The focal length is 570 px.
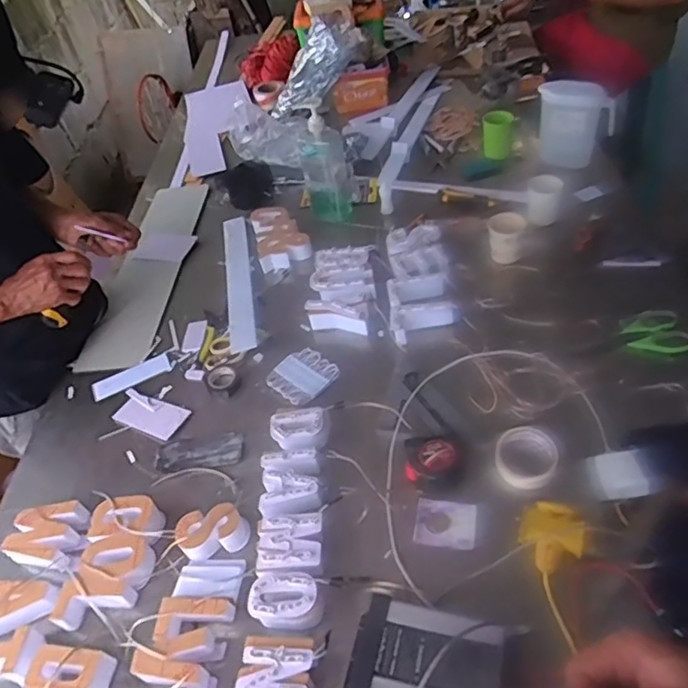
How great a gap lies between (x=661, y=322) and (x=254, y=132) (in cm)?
110.0

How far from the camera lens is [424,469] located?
2.729 ft

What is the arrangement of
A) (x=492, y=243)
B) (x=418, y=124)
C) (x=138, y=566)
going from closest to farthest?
1. (x=138, y=566)
2. (x=492, y=243)
3. (x=418, y=124)

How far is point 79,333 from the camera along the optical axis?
3.884ft

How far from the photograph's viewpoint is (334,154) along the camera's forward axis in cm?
124.1

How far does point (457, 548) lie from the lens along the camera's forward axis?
78.8cm

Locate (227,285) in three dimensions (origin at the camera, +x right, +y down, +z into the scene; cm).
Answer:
(-24.5, -12.8, 123.9)

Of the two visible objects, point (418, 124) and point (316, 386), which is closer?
point (316, 386)

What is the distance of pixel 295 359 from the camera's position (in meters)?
1.057

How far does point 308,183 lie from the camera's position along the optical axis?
4.272ft

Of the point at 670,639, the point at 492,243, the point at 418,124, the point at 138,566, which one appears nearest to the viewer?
the point at 670,639

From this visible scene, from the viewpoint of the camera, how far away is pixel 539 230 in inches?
47.09

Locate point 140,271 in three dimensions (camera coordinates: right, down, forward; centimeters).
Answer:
(-45.0, -16.6, 131.3)

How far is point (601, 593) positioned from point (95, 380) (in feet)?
2.987

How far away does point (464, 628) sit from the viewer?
2.238 feet

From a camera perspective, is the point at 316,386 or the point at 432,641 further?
the point at 316,386

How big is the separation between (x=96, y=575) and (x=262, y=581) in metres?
0.227

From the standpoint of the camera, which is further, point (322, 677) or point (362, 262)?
point (362, 262)

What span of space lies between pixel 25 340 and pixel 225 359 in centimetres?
36.3

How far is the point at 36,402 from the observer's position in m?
1.095

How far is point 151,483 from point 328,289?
0.461 metres

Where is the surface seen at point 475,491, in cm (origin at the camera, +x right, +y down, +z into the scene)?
(19.3, 21.4, 84.0)

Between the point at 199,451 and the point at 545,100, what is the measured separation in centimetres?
106.3
